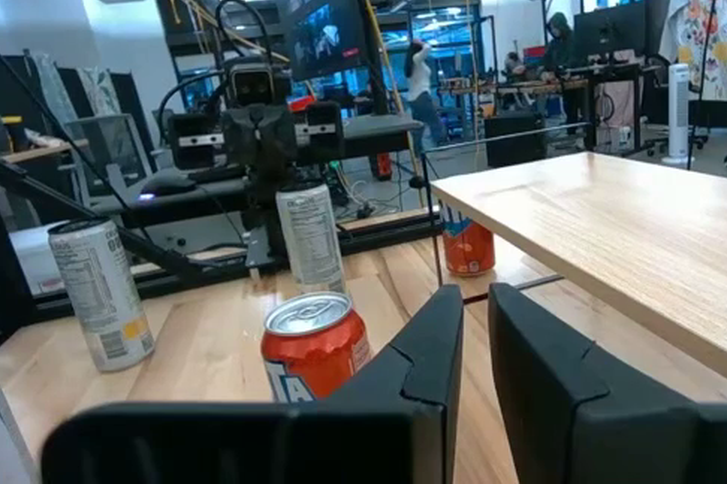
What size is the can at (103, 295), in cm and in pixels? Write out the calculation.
Physical size ≈ 15.9 cm
Endpoints: (78, 222), (129, 367)
Apparent size = sqrt((129 - 78)^2 + (367 - 222)^2) = 154 px
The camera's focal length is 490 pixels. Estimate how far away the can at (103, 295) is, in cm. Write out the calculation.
Distance = focal length * physical size / apparent size = 490 * 15.9 / 154 = 50.6 cm
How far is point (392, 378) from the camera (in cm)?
6.4
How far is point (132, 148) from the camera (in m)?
3.506
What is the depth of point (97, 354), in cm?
49.8
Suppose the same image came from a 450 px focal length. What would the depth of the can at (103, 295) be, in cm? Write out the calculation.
Distance = focal length * physical size / apparent size = 450 * 15.9 / 154 = 46.5 cm
